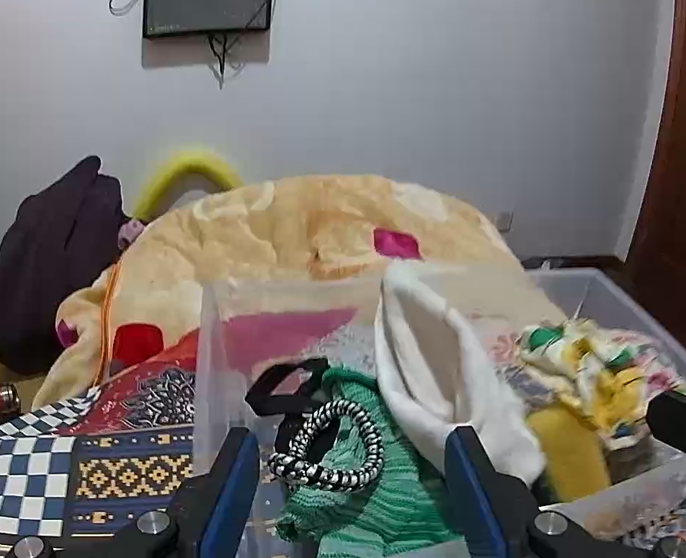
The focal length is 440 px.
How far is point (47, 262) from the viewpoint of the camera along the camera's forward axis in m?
0.626

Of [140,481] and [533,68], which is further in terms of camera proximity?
[533,68]

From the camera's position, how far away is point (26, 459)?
19.6cm

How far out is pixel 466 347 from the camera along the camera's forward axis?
15.3cm

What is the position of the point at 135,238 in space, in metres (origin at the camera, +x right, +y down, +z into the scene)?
(-0.402, -0.085, 0.795)

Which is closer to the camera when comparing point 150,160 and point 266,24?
point 266,24

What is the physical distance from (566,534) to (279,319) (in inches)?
7.64

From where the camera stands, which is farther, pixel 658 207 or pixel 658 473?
pixel 658 207

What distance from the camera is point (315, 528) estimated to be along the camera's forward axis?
13.2 centimetres

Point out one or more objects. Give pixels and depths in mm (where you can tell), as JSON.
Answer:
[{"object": "black band", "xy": [288, 386]}, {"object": "white cloth", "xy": [446, 380], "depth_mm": 159}, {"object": "black-and-white striped hair tie", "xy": [327, 448]}]

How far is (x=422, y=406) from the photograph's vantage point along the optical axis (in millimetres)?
158

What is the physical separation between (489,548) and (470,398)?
7.1 centimetres

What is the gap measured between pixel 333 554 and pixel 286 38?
148.7 centimetres

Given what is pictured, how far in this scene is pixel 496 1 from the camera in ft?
4.559

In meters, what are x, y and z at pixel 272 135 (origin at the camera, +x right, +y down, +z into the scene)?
(-0.239, -0.491, 1.449)

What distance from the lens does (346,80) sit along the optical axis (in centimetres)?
142.2

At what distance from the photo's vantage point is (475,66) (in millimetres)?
1501

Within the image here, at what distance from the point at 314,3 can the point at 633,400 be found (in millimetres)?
1489
